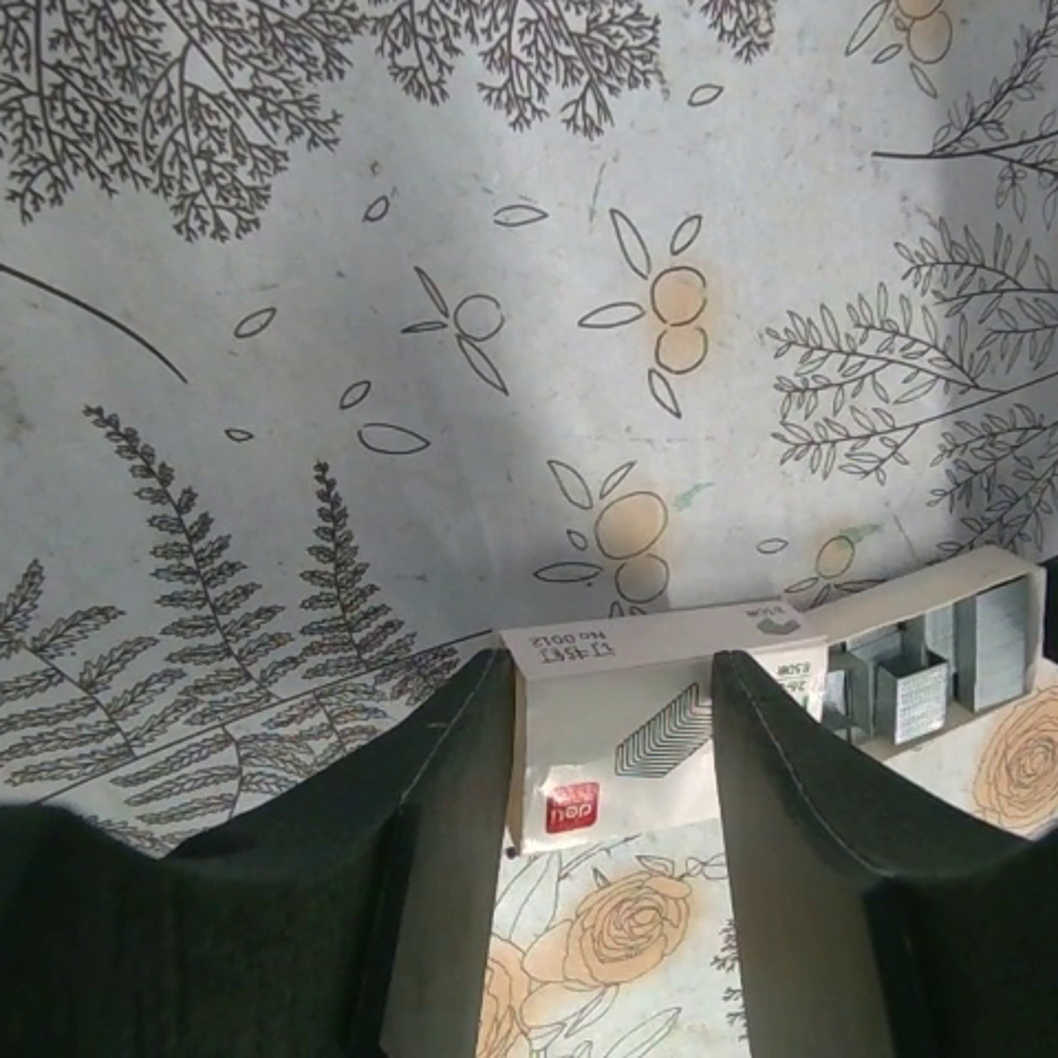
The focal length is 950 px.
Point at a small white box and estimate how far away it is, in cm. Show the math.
Position in the image: (616, 761)
Edge pixels: (654, 616), (677, 826)
Apparent size = sqrt((677 - 654)**2 + (826 - 616)**2) = 211 px
Real size ~ 3.6 cm
Distance from the camera = focal length * real size / apparent size = 950 * 3.6 / 211 = 16.2 cm
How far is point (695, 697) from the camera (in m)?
0.152
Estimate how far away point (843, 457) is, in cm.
16.8
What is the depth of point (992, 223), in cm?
16.6
